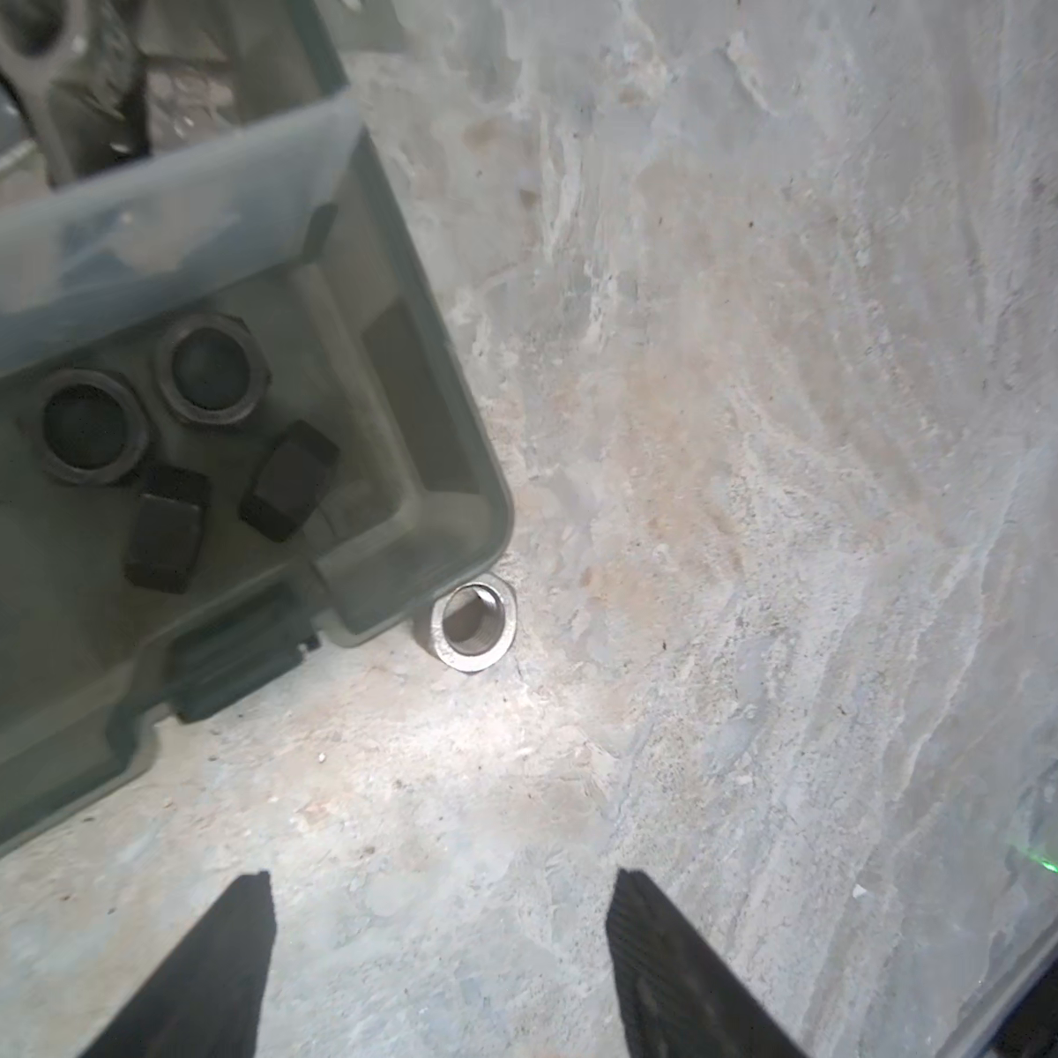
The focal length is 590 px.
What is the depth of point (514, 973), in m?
0.178
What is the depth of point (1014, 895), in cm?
26.7
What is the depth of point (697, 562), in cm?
18.5
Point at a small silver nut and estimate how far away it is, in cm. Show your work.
Location: (468, 626)
Edge pixels: (432, 654), (515, 598)
Apparent size = sqrt((515 - 432)^2 + (654 - 598)^2) = 100 px
True size: about 2.6 cm
Depth = focal length * true size / apparent size = 590 * 2.6 / 100 = 15.3 cm
